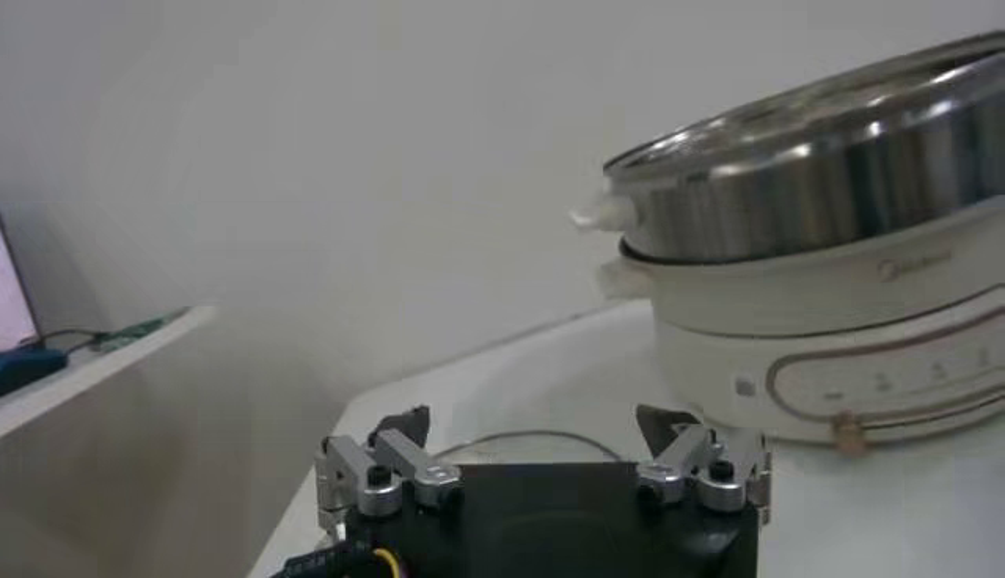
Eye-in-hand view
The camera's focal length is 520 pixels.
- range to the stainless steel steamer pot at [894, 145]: 270 millimetres
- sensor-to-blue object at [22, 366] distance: 478 millimetres
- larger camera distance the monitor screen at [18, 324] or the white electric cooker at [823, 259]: The monitor screen
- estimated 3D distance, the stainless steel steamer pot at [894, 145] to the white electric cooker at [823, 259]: 69 millimetres
